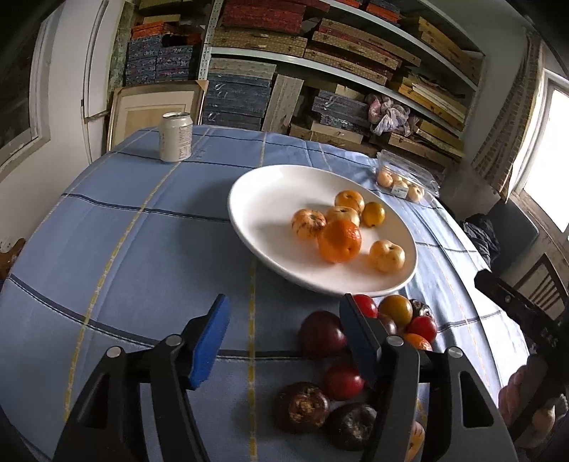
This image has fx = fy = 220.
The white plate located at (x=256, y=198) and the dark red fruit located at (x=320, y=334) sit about 0.197 metres from each other.
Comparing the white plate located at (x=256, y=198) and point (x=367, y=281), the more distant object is the white plate located at (x=256, y=198).
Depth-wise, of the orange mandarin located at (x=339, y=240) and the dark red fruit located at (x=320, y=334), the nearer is the dark red fruit.
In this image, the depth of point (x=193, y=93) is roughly 0.938 metres.
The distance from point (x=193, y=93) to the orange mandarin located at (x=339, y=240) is 1.239 metres.
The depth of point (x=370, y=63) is 0.929 metres.
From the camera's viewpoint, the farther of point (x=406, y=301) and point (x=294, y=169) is point (x=294, y=169).
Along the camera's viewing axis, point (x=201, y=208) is 0.272 metres out.
